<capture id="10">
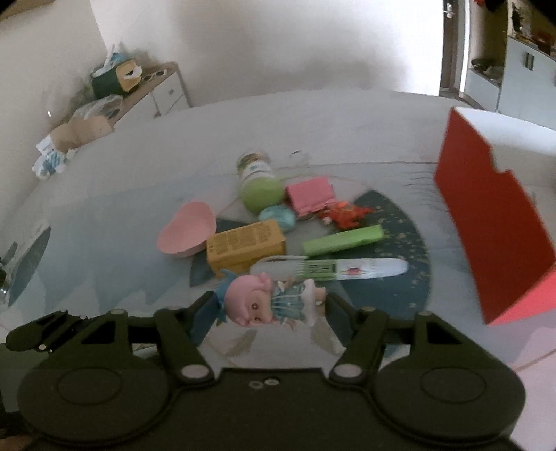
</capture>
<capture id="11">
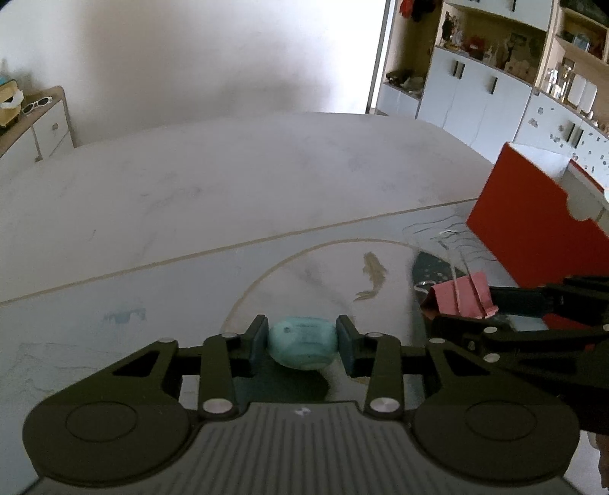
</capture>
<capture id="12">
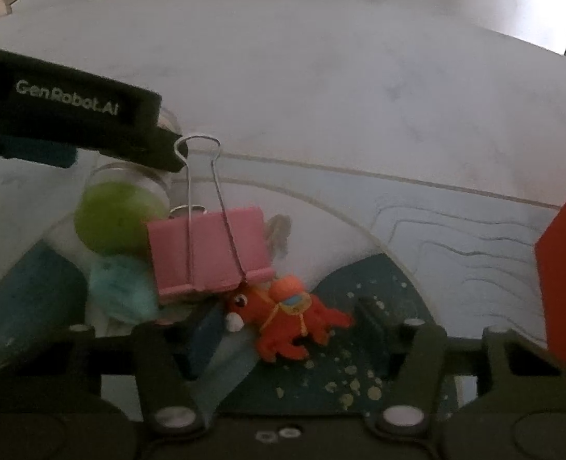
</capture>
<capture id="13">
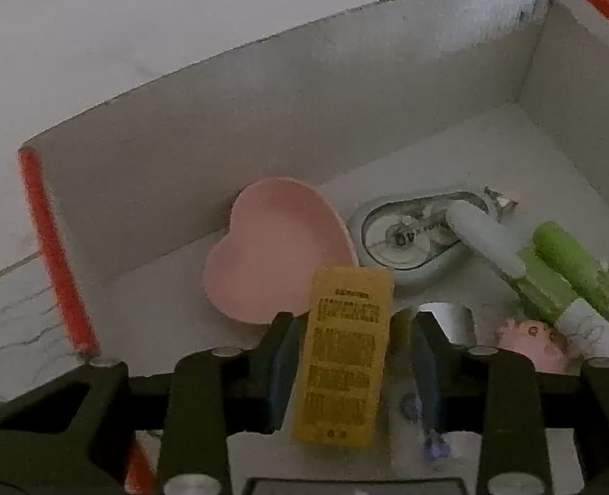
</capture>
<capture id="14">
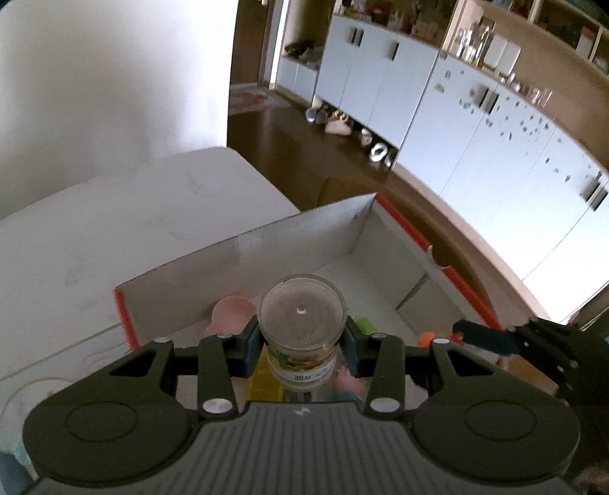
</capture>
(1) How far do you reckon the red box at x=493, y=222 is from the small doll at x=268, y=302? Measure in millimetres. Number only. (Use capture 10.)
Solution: 199
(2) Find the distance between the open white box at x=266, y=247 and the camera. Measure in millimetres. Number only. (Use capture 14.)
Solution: 258
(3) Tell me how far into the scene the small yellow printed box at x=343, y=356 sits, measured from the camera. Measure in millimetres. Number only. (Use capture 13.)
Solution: 204
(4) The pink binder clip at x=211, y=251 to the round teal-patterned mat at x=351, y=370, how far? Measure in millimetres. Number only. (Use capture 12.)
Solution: 76
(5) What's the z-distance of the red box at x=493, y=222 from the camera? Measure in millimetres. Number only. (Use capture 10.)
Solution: 161
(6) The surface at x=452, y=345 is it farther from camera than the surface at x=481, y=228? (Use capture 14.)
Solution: No.
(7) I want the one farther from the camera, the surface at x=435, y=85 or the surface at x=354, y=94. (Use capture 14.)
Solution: surface at x=354, y=94
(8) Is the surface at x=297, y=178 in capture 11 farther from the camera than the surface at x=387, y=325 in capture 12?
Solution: Yes.
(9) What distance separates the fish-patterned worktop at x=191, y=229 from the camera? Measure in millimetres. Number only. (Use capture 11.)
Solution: 230
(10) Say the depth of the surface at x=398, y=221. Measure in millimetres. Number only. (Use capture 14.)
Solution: 285
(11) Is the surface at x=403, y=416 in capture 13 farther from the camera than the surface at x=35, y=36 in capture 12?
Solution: No.
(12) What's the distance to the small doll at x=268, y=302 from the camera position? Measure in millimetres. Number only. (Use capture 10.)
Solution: 126
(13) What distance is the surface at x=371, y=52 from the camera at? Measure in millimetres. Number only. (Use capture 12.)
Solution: 309
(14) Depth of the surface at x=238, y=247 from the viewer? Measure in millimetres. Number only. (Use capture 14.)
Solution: 234
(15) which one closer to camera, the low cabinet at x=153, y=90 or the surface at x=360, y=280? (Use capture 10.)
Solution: surface at x=360, y=280
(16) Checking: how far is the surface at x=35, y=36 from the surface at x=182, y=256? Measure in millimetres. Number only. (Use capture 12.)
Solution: 440
